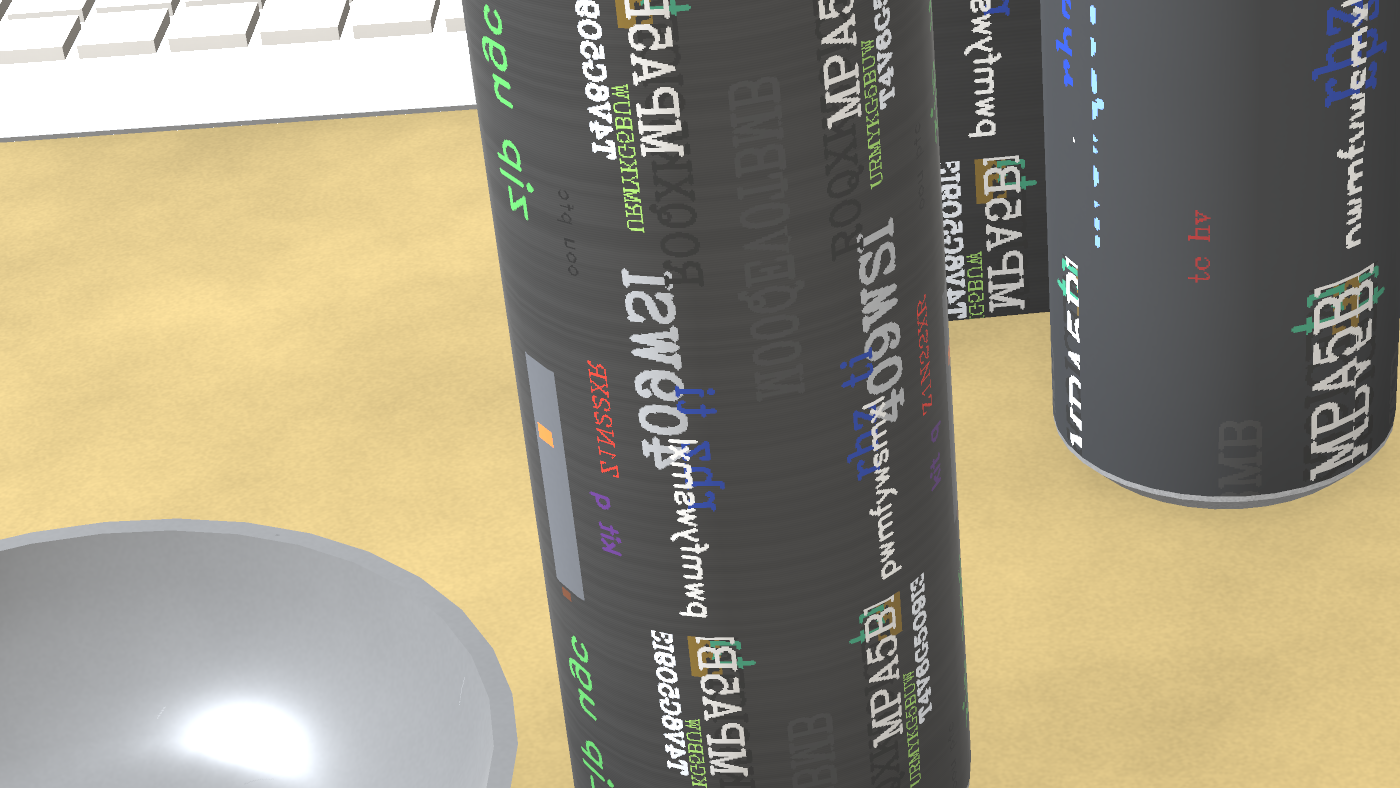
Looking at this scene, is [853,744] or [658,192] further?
[853,744]

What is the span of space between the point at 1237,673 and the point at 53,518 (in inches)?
7.53

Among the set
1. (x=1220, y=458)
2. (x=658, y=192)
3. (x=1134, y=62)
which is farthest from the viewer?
(x=1220, y=458)

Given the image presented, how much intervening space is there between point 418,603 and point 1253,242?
12.9cm

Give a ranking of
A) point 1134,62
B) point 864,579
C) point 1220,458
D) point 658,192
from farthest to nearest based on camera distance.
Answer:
point 1220,458
point 1134,62
point 864,579
point 658,192

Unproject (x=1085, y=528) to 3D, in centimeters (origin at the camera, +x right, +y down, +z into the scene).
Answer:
(5.8, 2.0, 43.5)

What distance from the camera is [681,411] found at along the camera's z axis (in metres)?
0.325

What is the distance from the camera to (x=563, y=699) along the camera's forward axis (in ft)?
1.218

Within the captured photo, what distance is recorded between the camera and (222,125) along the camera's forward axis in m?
0.585

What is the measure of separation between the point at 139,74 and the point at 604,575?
0.888ft

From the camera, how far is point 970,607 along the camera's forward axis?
0.420 meters

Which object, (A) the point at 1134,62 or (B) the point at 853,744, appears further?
(A) the point at 1134,62

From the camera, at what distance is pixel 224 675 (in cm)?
40.0

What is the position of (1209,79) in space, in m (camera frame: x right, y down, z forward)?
(0.070, -0.043, 0.395)

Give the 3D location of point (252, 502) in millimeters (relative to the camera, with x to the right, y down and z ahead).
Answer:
(-72, 18, 462)

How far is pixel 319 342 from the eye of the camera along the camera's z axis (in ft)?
1.659

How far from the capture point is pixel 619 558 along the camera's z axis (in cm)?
34.0

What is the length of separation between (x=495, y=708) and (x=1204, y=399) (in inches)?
4.85

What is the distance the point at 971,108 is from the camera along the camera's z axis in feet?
1.544

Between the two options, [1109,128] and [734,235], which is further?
[1109,128]

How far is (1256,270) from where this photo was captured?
16.13 inches
